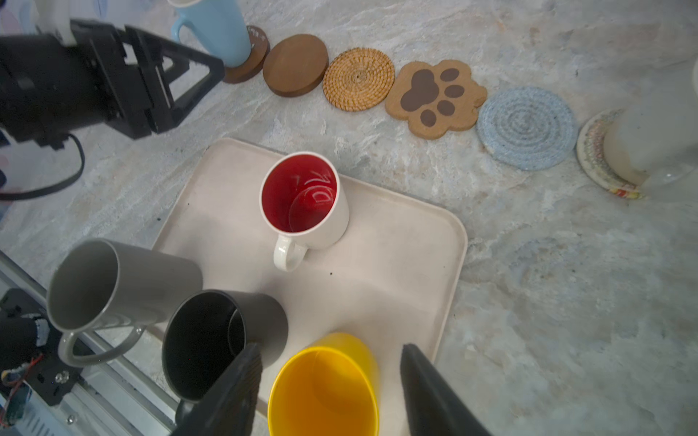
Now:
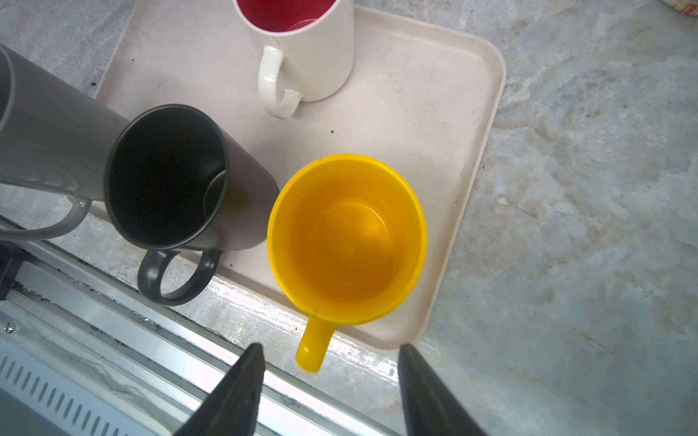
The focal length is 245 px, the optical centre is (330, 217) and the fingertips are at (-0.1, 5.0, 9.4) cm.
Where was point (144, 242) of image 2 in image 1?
[181, 393]
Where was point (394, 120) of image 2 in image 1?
[380, 268]
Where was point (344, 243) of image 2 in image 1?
[334, 380]
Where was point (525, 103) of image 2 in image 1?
[488, 261]
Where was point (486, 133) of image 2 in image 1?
[454, 287]
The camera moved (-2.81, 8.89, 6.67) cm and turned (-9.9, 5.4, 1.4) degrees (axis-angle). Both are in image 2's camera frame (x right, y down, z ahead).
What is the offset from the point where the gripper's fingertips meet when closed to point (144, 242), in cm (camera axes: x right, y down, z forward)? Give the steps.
Match in image 1: (181, 393)
Lens distortion: small, but non-square pixels can throw off triangulation
Estimated depth ≈ 14.0 cm
Right of the camera = (x − centre x) × depth ÷ focal length = (144 − 330) × 14.0 ÷ 245 = -10.6 cm
Down from the camera = (y − centre y) × depth ÷ focal length = (242 − 217) × 14.0 ÷ 245 = 1.4 cm
Offset = (right, down, depth) − fingertips = (-10.6, 1.4, 14.0) − (-0.1, 5.0, 9.4) = (-10.5, -3.6, 4.6) cm
Between the fingers? no
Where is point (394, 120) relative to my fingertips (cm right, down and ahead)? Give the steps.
Match in image 1: (380, 268)
Lens distortion: small, but non-square pixels can throw off triangulation
Estimated depth ≈ 22.7 cm
Right of the camera ≈ 5.9 cm
Down from the camera ≈ -8.5 cm
Offset = (right, down, depth) − fingertips = (5.9, -8.5, 22.7) − (-0.1, 5.0, 9.4) = (6.0, -13.5, 13.3) cm
Between the fingers? no
